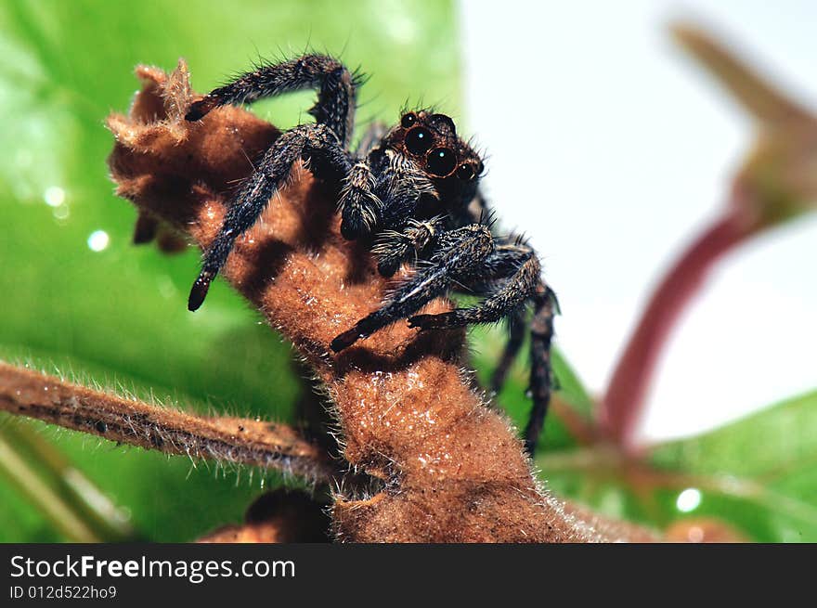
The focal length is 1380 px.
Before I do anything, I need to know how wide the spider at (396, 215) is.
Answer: 0.4 inches
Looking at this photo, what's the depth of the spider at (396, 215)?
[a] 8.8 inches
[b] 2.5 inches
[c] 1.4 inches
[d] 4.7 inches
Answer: [c]
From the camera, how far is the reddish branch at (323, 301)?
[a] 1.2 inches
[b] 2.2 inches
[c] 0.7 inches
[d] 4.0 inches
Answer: [a]
